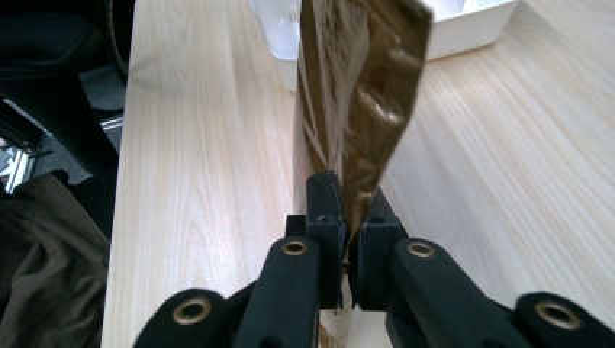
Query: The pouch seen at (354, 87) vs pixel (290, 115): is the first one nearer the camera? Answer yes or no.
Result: Yes.
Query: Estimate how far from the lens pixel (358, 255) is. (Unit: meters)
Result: 0.079 m.
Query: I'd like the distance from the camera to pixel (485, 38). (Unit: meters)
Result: 0.289 m.
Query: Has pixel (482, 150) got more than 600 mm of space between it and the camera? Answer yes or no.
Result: No.
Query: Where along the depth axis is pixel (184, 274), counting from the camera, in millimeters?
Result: 229 mm.
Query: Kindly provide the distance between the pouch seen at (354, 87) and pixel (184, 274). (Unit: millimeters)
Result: 211 mm.
